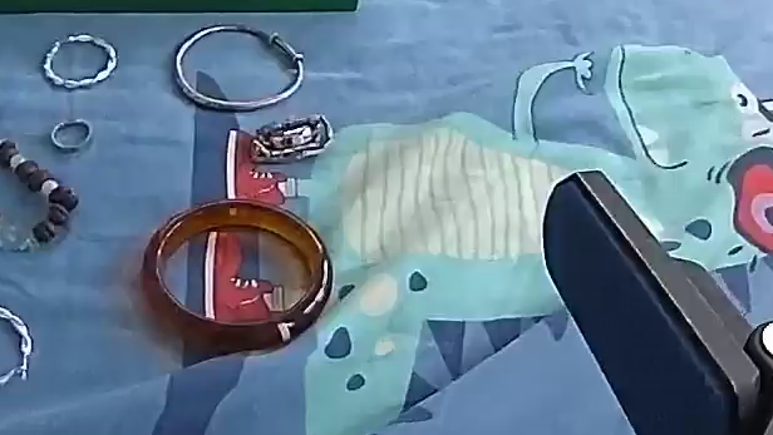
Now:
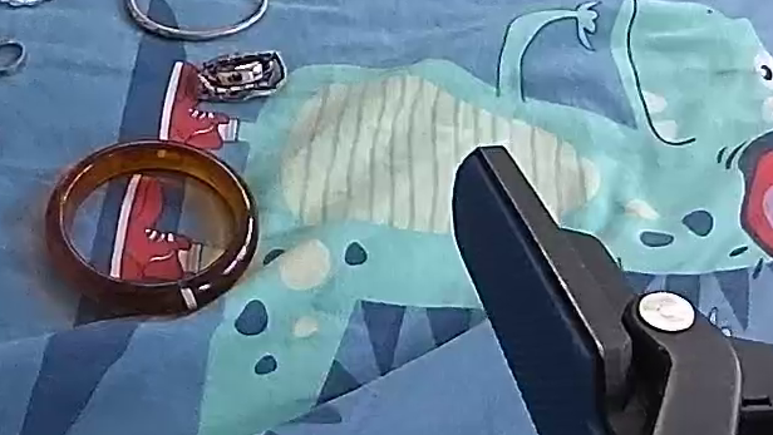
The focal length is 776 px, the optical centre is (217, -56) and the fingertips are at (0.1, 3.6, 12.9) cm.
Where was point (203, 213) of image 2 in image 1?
[279, 260]
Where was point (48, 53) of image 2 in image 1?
[112, 129]
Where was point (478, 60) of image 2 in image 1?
[495, 111]
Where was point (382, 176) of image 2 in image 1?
[429, 215]
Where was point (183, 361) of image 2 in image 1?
[284, 387]
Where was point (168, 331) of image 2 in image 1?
[269, 363]
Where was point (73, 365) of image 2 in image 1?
[190, 402]
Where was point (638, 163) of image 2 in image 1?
[639, 187]
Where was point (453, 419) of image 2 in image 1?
[521, 410]
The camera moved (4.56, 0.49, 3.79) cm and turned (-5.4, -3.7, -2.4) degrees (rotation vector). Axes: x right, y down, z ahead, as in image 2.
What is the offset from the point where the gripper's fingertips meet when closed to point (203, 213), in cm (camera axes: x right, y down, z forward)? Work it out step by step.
In image 1: (279, 260)
Lens distortion: significant, but it mostly cancels in the depth
Without the rotation = (279, 260) rotated by (5.4, 3.7, 2.4) degrees = (315, 183)
Disparity in x = 315 - 203 = 112 px
Pixels from centre = 315 - 217 = 98 px
Depth = (focal length * move right - pixels from centre * move ahead) / disparity = (776 * 4.56 - 98 * 3.79) / 112 = (3538.56 - 371.42) / 112 = 3167.14 / 112 = 28.3 cm
Right of the camera: about -0.5 cm
Down from the camera: about 10.2 cm
Offset = (right, down, depth) - fingertips = (-0.5, 10.2, 28.3) - (0.1, 3.6, 12.9) = (-0.6, 6.6, 15.4) cm
Between the fingers? no
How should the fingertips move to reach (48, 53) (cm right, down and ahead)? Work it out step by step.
In image 1: (112, 129)
Lens distortion: small
Without the rotation = (112, 129) rotated by (5.4, 3.7, 2.4) degrees = (158, 49)
Disparity in x = 158 - 48 = 110 px
Pixels from centre = 158 - 217 = -59 px
Depth = (focal length * move right - pixels from centre * move ahead) / disparity = (776 * 4.56 - (-59) * 3.79) / 110 = (3538.56 - (-223.61)) / 110 = 3762.17 / 110 = 34.2 cm
Right of the camera: about -7.7 cm
Down from the camera: about 4.9 cm
Offset = (right, down, depth) - fingertips = (-7.7, 4.9, 34.2) - (0.1, 3.6, 12.9) = (-7.8, 1.3, 21.3) cm
Between the fingers? no
